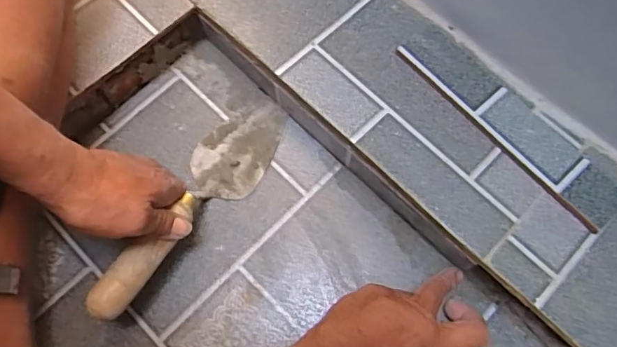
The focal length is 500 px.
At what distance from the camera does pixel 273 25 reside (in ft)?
1.679

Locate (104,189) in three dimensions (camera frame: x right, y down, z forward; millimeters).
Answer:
(-153, 12, 379)

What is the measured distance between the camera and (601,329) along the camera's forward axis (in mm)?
417

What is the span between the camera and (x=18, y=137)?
32.8cm

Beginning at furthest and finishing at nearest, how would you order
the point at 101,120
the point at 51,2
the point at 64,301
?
the point at 101,120, the point at 64,301, the point at 51,2

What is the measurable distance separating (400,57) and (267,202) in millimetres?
197

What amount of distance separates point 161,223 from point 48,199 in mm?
93

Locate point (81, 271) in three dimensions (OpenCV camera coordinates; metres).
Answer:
(-0.221, 0.096, 0.491)

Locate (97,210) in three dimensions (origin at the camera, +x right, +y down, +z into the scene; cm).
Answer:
(-15.6, 2.7, 37.4)

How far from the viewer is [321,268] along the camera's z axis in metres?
0.493

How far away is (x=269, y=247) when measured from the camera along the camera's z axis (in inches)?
19.66

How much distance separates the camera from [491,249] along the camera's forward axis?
43.8 centimetres

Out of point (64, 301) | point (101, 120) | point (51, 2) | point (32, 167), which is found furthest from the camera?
point (101, 120)

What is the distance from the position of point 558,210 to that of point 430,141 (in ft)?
0.424

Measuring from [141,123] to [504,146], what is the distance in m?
0.370

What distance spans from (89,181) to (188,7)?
231 mm

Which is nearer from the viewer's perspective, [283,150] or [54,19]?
[54,19]

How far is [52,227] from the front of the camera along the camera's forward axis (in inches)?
19.86

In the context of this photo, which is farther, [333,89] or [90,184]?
[333,89]

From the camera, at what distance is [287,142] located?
53.5 cm

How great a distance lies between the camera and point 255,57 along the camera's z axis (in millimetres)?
502

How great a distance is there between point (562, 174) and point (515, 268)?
9.8cm

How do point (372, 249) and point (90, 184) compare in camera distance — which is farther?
point (372, 249)
